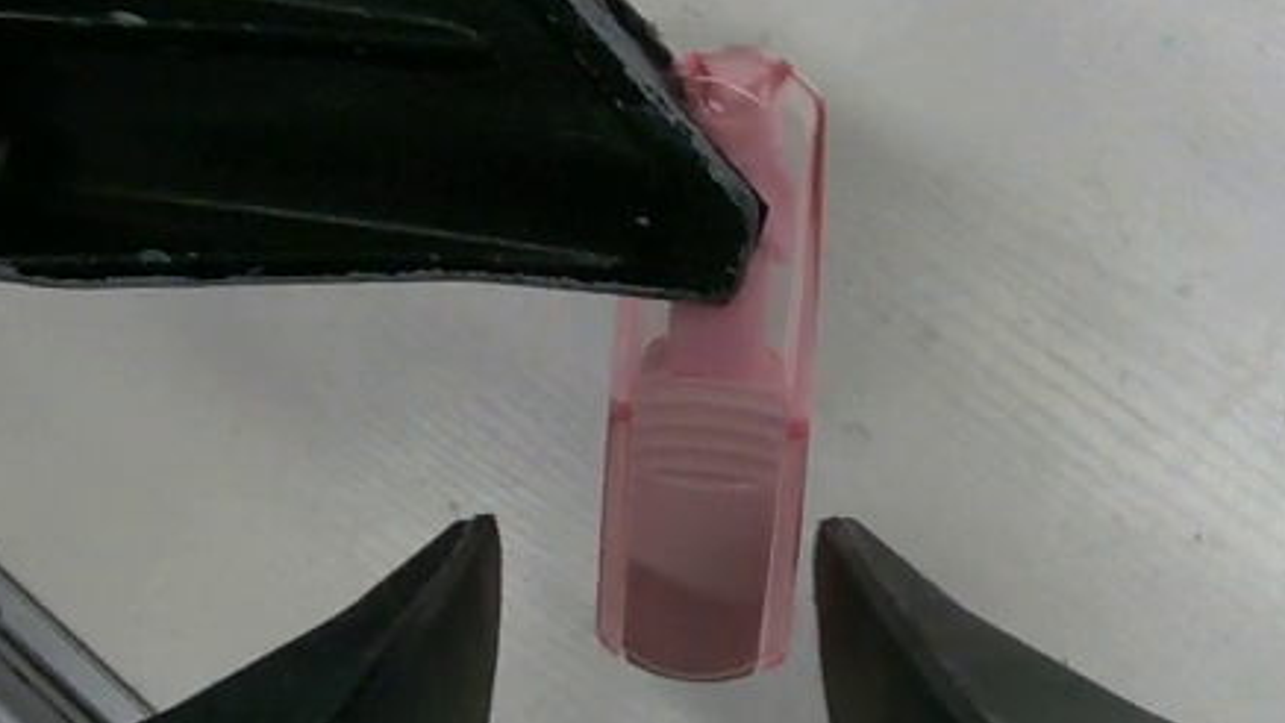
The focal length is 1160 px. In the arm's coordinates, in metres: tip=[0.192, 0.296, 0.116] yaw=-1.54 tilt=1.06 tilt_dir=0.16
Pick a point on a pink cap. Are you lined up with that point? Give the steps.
Pink cap: at (710, 407)
Spot straight below the gripper: (653, 503)
Error right in the image ≈ 0.009 m
Error up in the image ≈ 0.010 m
Image right, in the arm's axes = (cos(yaw), sin(yaw)) = (cos(-1.54), sin(-1.54)) = (0.031, -1.000)
Image up, in the arm's axes = (-sin(yaw), cos(yaw)) = (1.000, 0.031)
Move = error right × image right + error up × image up = 0.009 × (0.031, -1.000) + 0.010 × (1.000, 0.031) = (0.010, -0.009) m
New position = tip + move = (0.192, 0.296) + (0.010, -0.009) = (0.202, 0.287) m
Length of the move = √(0.010² + (-0.009)²) = 0.013 m
Lined up (within 0.02 m)? 0.013 < 0.02, so yes
